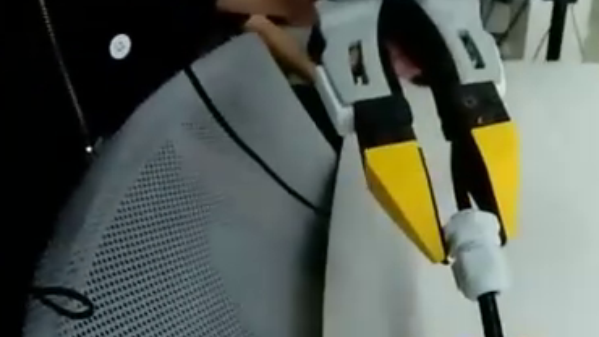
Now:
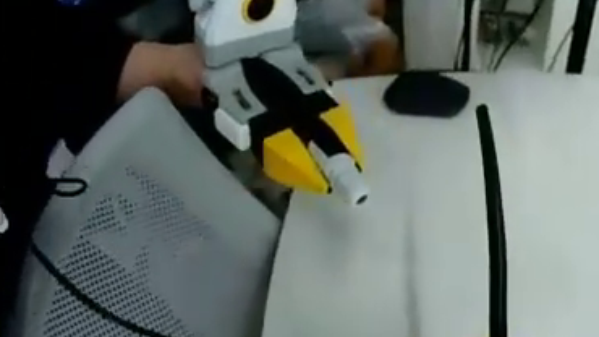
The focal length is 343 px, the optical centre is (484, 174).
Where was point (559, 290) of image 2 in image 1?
[557, 179]
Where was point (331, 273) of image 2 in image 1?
hidden
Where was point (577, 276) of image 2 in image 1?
[569, 171]
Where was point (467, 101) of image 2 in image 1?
hidden
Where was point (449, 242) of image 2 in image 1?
hidden
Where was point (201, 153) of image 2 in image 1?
[285, 89]
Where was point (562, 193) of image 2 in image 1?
[551, 128]
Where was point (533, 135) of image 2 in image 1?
[525, 97]
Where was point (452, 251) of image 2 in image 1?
hidden
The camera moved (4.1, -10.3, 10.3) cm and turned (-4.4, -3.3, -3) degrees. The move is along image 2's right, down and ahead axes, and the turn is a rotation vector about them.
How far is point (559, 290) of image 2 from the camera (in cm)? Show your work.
In image 1: (557, 179)
Lens distortion: too large to triangulate
Depth by eye ≈ 24.1 cm
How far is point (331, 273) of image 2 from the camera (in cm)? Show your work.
In image 1: hidden, so can't triangulate
Depth by eye ≈ 23.5 cm
